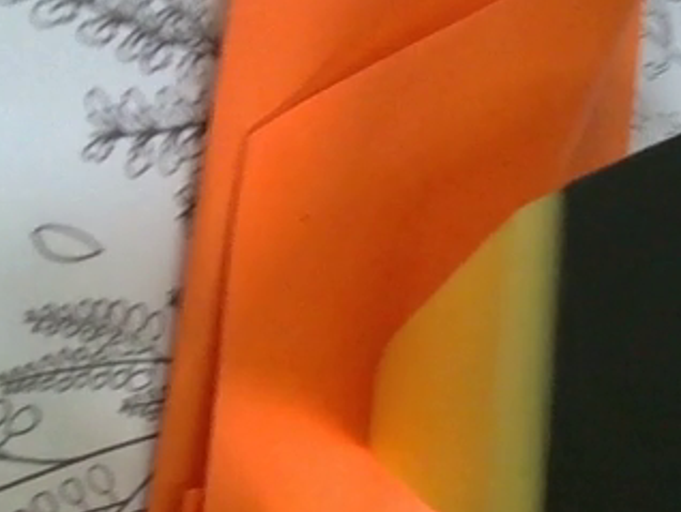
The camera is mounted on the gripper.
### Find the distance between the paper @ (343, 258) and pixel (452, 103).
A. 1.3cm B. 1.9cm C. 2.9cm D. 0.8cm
C.

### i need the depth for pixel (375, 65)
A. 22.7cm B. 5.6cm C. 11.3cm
C.

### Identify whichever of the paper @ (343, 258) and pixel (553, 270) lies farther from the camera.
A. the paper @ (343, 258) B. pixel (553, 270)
A.

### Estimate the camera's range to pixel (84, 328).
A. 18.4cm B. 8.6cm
B.

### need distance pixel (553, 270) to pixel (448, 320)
1.7cm

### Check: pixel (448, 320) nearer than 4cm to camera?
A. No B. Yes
A.

